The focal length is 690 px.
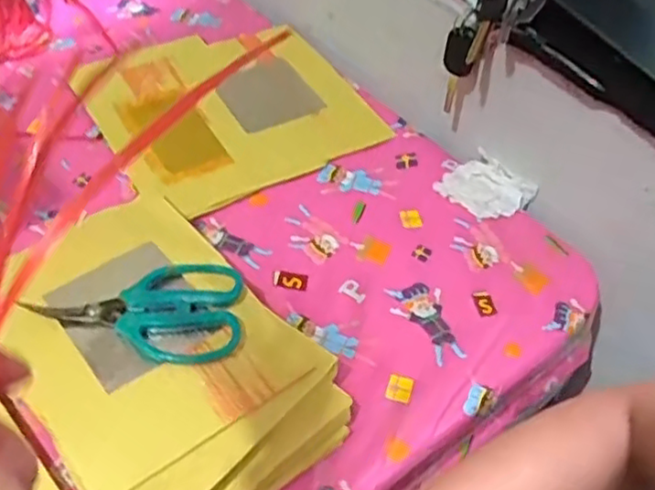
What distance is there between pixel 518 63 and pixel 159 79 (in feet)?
1.238

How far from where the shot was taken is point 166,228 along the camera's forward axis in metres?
0.564

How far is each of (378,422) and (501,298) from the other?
15.6 cm

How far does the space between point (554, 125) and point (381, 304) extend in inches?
8.34

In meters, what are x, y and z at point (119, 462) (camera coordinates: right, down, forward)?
(-0.129, 0.135, 0.430)

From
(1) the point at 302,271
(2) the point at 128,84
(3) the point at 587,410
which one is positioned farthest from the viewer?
(2) the point at 128,84

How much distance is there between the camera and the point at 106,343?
476 mm

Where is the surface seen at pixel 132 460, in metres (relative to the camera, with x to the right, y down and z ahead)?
(-0.122, 0.134, 0.432)

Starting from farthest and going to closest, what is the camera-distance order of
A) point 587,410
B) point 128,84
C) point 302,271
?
point 128,84 > point 302,271 > point 587,410

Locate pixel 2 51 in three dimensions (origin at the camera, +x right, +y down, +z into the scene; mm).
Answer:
(-351, -209, 746)

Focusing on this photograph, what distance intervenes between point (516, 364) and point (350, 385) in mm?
127

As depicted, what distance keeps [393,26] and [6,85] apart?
40.9 cm

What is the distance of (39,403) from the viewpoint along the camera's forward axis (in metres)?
0.448

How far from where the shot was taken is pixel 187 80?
0.744 meters

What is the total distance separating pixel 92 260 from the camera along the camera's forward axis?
563mm

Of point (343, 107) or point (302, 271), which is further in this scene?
point (343, 107)

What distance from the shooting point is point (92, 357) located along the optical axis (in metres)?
0.470

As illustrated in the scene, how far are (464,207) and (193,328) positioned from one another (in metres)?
0.272

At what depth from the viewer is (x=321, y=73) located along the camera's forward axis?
741 mm

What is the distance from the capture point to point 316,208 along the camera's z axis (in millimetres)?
627

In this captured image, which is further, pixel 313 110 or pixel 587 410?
pixel 313 110

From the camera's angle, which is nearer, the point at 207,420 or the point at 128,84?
the point at 207,420

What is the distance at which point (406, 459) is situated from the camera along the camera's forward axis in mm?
466
